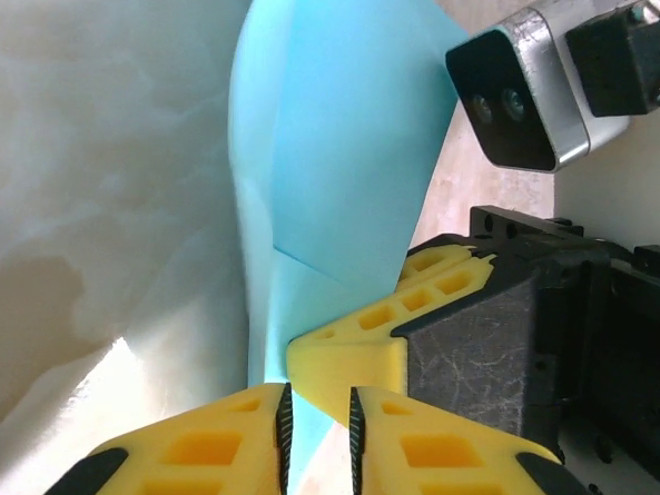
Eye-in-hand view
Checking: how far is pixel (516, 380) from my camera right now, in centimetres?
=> ~11.4 cm
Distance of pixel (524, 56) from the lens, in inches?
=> ~3.9 in
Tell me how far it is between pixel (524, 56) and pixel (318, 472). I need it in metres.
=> ~0.165 m
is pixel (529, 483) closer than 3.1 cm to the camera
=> No
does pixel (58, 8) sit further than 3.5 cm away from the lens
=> Yes
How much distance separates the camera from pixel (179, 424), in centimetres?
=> ~7.1 cm
